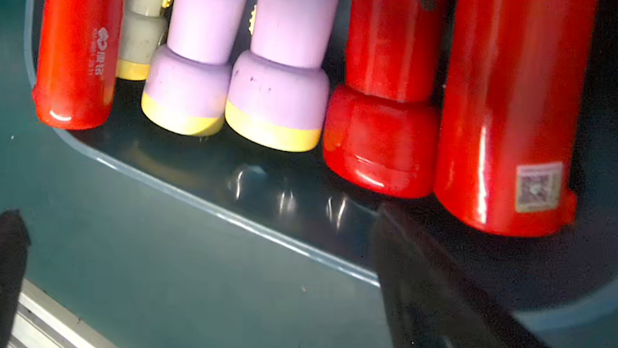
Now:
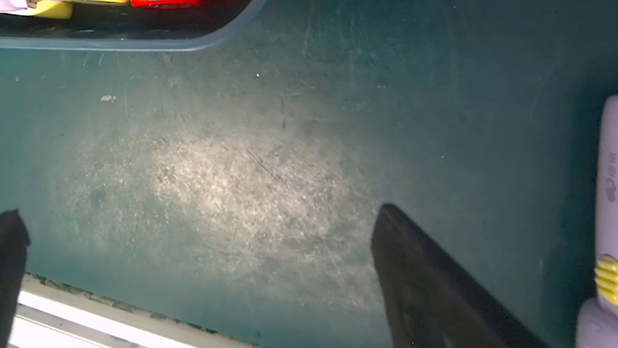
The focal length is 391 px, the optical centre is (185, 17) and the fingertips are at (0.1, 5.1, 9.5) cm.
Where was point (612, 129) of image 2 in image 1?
out of view
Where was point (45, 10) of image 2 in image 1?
[199, 131]
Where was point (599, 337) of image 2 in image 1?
out of view
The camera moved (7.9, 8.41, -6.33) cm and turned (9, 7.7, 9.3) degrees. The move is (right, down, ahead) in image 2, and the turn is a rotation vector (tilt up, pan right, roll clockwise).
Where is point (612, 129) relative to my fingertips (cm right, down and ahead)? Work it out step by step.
In image 1: out of view, so can't triangulate
Depth ≈ 17.4 cm
Right of the camera ≈ 19.1 cm
Down from the camera ≈ 4.7 cm
From the fingertips = (right, down, depth) - fingertips = (19.1, 4.7, 17.4) - (0.1, 5.1, 9.5) = (19.0, -0.4, 7.9) cm
Is that point where the fingertips would close? no
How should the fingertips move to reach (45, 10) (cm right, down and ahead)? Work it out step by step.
In image 1: (199, 131)
Lens distortion: small
With the camera's turn undone = (199, 131) rotated by (-9, -7.7, -9.3) degrees = (170, 202)
Parallax in y = 202 - 10 = 192 px
Pixels from centre = 202 - 17 = 185 px
Depth = (focal length · move down - pixels from centre · move ahead) / parallax = (391 · 8.41 - 185 · (-6.33)) / 192 = (3288.31 - (-1171.05)) / 192 = 4459.36 / 192 = 23.2 cm
Right of the camera = (x - centre x) · depth / focal length = (45 - 185) · 23.2 / 391 = -8.3 cm
Down from the camera = (y - centre y) · depth / focal length = (10 - 17) · 23.2 / 391 = -0.4 cm
From the fingertips = (right, down, depth) - fingertips = (-8.3, -0.4, 23.2) - (0.1, 5.1, 9.5) = (-8.4, -5.5, 13.7) cm
Is that point where the fingertips would close? no
